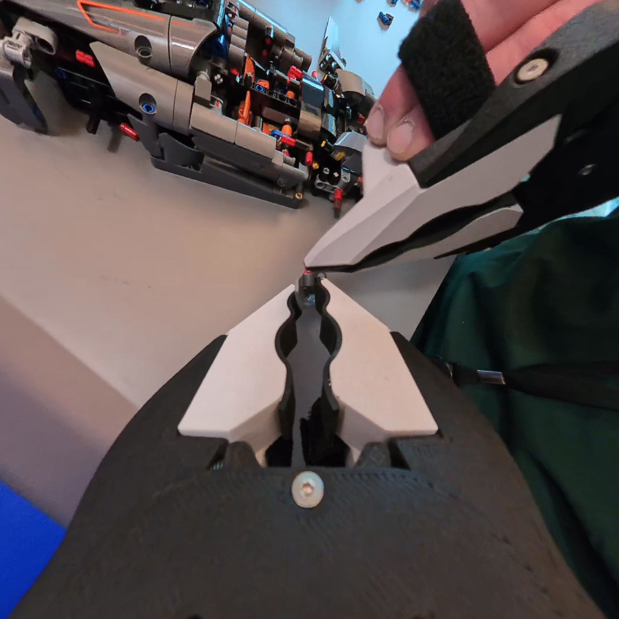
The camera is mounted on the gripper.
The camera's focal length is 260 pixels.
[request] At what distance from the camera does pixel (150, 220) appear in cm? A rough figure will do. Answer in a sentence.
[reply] Its depth is about 16 cm.
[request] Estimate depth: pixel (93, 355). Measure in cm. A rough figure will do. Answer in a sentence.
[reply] I'd say 14 cm.
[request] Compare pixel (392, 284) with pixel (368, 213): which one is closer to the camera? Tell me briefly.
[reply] Looks like pixel (368, 213).
